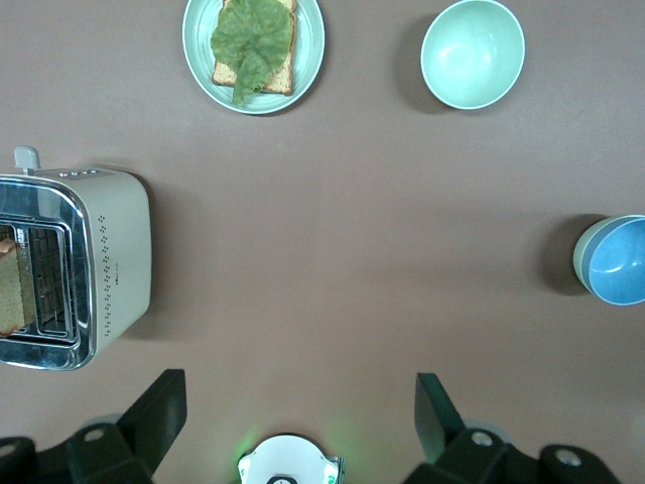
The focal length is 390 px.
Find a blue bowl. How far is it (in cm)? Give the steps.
Position in the image: (610, 251)
Endpoints: (609, 218), (609, 303)
Size in the image = 303 - 218 = 85 px
Real size ~ 12.8 cm
Distance = focal length * real size / size in the image = 390 * 12.8 / 85 = 58.7 cm
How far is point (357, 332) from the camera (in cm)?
67.1
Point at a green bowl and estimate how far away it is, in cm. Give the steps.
Position in the image: (474, 47)
Endpoints: (421, 54), (524, 54)
Size in the image = 524 - 421 = 103 px
Real size ~ 13.4 cm
Distance = focal length * real size / size in the image = 390 * 13.4 / 103 = 50.7 cm
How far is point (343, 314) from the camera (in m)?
0.664
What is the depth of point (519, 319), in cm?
65.5
